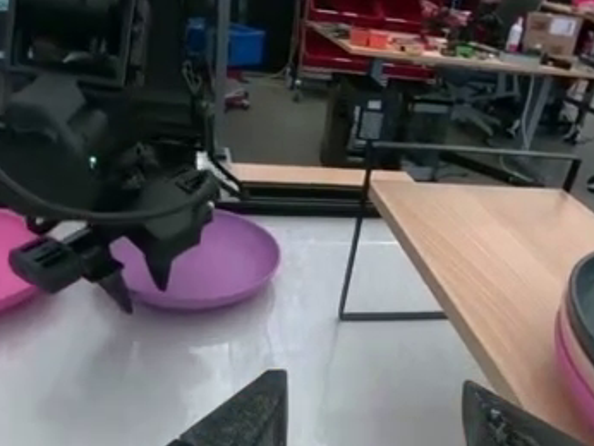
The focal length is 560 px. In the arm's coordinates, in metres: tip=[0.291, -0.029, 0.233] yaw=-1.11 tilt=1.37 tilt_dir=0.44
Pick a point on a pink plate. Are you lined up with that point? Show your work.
Pink plate: pixel (584, 376)
Where the gripper would land, going straight down: below the picture
Gap right in the picture ≈ 0.116 m
Gap up in the picture ≈ 0.101 m
Picture right, in the arm's axes = (cos(yaw), sin(yaw)) = (cos(-1.11), sin(-1.11)) = (0.445, -0.896)
Picture up, in the arm's axes = (-sin(yaw), cos(yaw)) = (0.896, 0.445)
Move = gap right × picture right + gap up × picture up = 0.116 × (0.445, -0.896) + 0.101 × (0.896, 0.445) = (0.142, -0.059) m
Goal = tip + move = (0.291, -0.029) + (0.142, -0.059) = (0.433, -0.088) m
Distance to move = √(0.142² + (-0.059)²) = 0.154 m
Lined up (within 0.02 m)? 0.154 ≥ 0.02, so no
